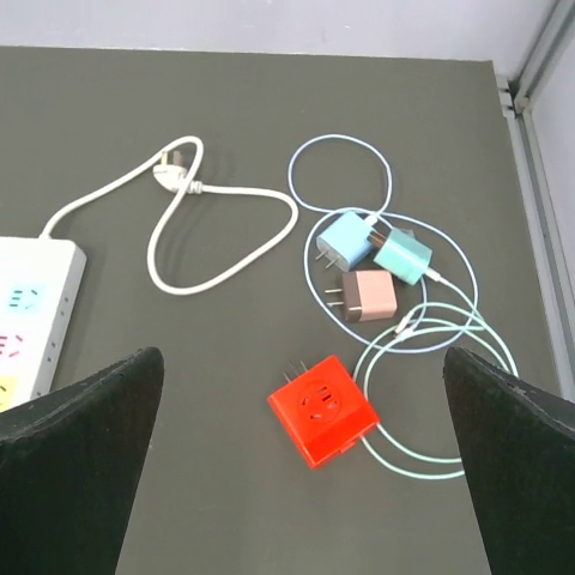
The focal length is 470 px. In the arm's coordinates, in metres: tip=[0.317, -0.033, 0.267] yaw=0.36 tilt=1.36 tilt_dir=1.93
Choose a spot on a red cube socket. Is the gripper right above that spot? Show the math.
Red cube socket: pixel (321, 407)
Going straight down, the gripper lands at: (300, 454)
Gap right in the picture ≈ 0.014 m
Gap up in the picture ≈ 0.030 m
Picture right, in the arm's axes = (cos(yaw), sin(yaw)) = (cos(0.36), sin(0.36)) = (0.936, 0.352)
Picture up, in the arm's axes = (-sin(yaw), cos(yaw)) = (-0.352, 0.936)
Move = gap right × picture right + gap up × picture up = 0.014 × (0.936, 0.352) + 0.030 × (-0.352, 0.936) = (0.003, 0.033) m
New position = tip + move = (0.317, -0.033) + (0.003, 0.033) = (0.320, 0.000) m
Length of the move = √(0.003² + 0.033²) = 0.033 m
Lined up (within 0.02 m)? 0.033 ≥ 0.02, so no
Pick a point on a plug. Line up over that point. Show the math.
Plug: pixel (367, 290)
Going straight down, the gripper lands at: (300, 454)
Gap right in the picture ≈ 0.056 m
Gap up in the picture ≈ 0.140 m
Picture right, in the arm's axes = (cos(yaw), sin(yaw)) = (cos(0.36), sin(0.36)) = (0.936, 0.352)
Picture up, in the arm's axes = (-sin(yaw), cos(yaw)) = (-0.352, 0.936)
Move = gap right × picture right + gap up × picture up = 0.056 × (0.936, 0.352) + 0.140 × (-0.352, 0.936) = (0.003, 0.151) m
New position = tip + move = (0.317, -0.033) + (0.003, 0.151) = (0.320, 0.118) m
Length of the move = √(0.003² + 0.151²) = 0.151 m
Lined up before the move (within 0.02 m)? 0.151 ≥ 0.02, so no
